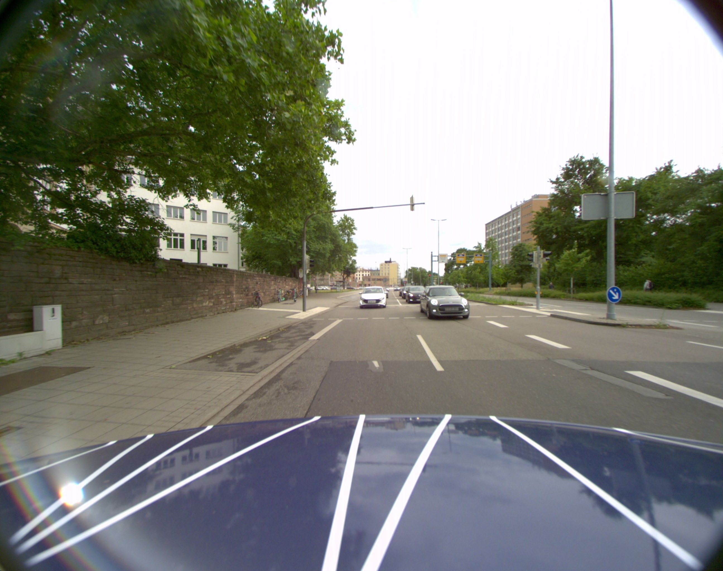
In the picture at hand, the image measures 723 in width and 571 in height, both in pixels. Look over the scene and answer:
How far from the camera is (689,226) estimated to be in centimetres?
1860

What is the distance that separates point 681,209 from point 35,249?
114 feet

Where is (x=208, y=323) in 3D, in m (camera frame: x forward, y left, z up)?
(10.24, 6.23, -1.42)

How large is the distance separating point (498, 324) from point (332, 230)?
2381 centimetres

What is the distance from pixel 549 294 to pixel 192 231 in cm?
4225

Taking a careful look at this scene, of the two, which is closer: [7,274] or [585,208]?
[7,274]

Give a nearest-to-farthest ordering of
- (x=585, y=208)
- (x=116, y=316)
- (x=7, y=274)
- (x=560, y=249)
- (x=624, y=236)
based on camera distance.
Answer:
1. (x=7, y=274)
2. (x=116, y=316)
3. (x=585, y=208)
4. (x=624, y=236)
5. (x=560, y=249)

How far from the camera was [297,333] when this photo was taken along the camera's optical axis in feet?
29.7

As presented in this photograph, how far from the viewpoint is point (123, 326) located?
7.35m

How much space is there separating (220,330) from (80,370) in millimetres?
4213

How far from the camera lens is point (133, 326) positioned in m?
7.64

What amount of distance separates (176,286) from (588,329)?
14685 millimetres

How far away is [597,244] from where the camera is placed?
32.5 meters

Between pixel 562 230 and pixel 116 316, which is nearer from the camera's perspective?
pixel 116 316

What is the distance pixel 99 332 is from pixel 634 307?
28841mm

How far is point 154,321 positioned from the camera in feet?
27.8

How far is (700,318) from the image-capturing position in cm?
1221

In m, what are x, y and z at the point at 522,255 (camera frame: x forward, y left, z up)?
(57.36, -35.97, 7.40)

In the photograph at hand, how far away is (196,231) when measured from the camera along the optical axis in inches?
1213

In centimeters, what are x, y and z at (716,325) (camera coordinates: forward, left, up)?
(995, -1384, -147)

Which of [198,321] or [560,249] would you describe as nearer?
[198,321]

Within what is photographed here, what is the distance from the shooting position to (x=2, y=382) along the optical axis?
4.12 m

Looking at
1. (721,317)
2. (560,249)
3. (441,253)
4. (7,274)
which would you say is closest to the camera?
(7,274)
